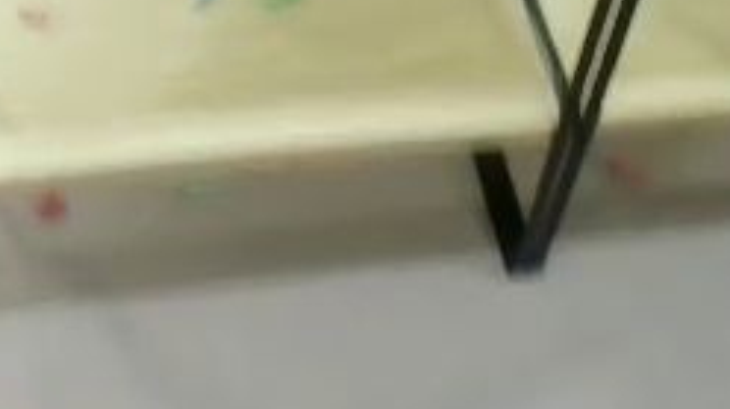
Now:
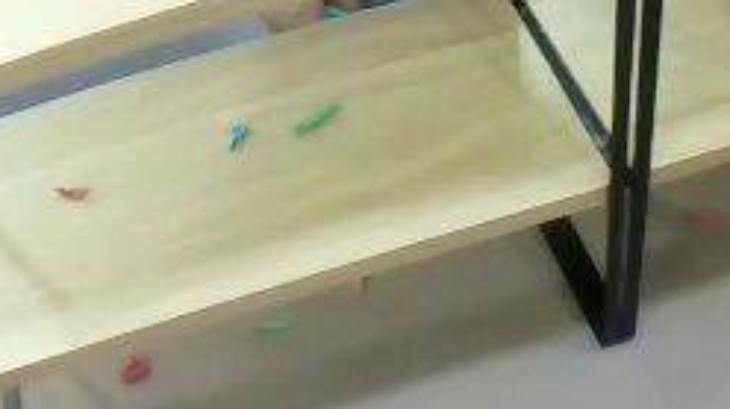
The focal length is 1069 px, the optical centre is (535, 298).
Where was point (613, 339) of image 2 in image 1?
[522, 270]
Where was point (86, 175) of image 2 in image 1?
[50, 3]
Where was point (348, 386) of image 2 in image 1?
[258, 261]
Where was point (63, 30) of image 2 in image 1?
out of view
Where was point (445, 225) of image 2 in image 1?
[395, 125]
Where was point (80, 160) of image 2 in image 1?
out of view
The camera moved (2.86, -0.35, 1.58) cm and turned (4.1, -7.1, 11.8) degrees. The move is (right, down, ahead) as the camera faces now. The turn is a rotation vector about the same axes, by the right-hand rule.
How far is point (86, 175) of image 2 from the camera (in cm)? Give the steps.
Same point in image 1: (50, 3)
Lens distortion: too large to triangulate
Depth by eye ~ 58.8 cm
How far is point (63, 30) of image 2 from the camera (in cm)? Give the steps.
Same point in image 1: out of view, so can't triangulate
Depth by eye ~ 38.9 cm
